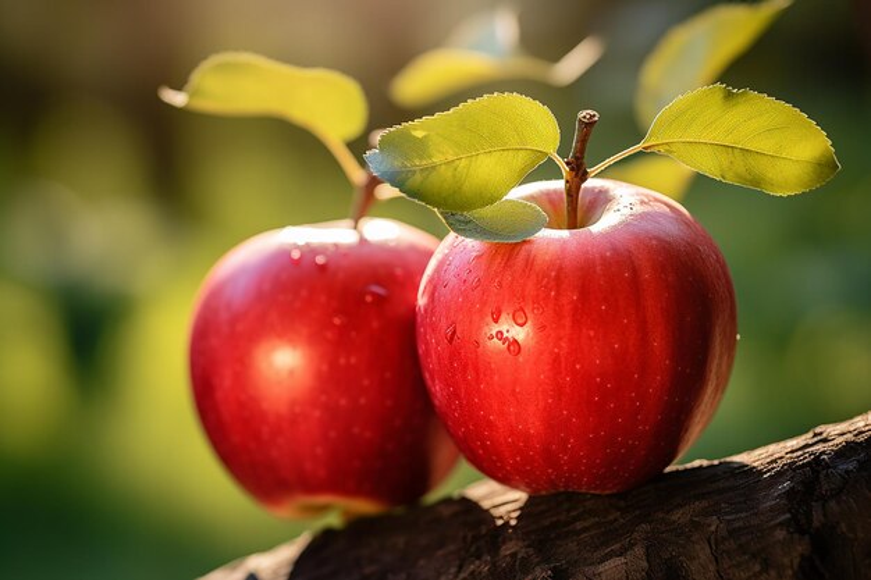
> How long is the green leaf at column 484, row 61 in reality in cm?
6.3
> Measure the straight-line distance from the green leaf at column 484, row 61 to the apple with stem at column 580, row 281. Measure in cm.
13.9
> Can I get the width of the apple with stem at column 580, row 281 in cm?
9.0
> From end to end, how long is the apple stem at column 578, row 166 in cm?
2.7
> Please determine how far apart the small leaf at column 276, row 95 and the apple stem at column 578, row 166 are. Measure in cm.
10.9
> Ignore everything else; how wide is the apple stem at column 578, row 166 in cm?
0.5
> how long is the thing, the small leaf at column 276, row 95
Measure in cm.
5.5
